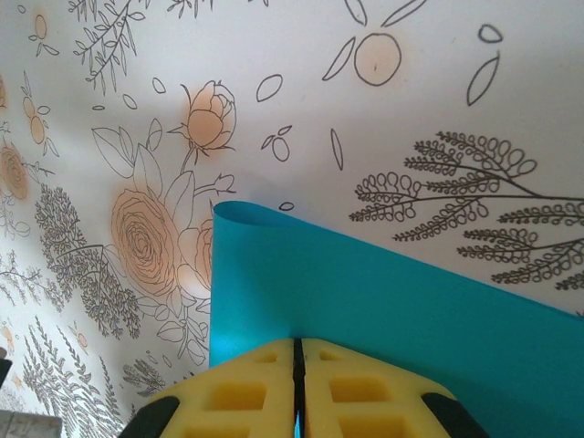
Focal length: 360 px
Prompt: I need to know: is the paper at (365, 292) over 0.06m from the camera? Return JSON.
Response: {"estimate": true}

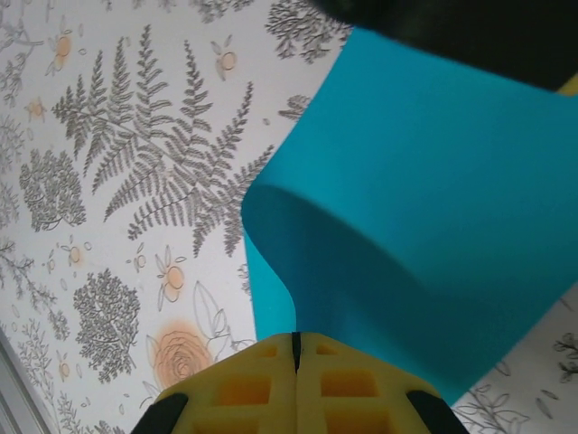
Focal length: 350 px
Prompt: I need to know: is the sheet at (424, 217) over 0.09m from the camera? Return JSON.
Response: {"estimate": true}

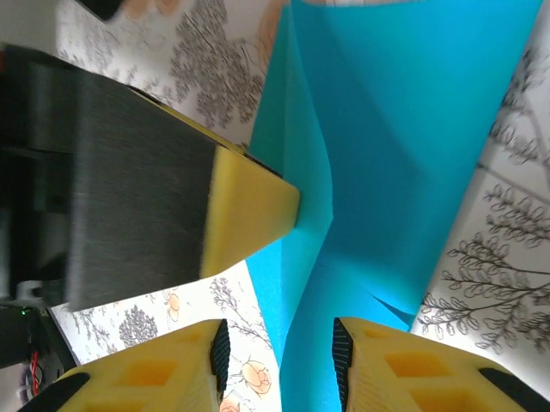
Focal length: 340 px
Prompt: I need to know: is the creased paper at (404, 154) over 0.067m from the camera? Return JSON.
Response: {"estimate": true}

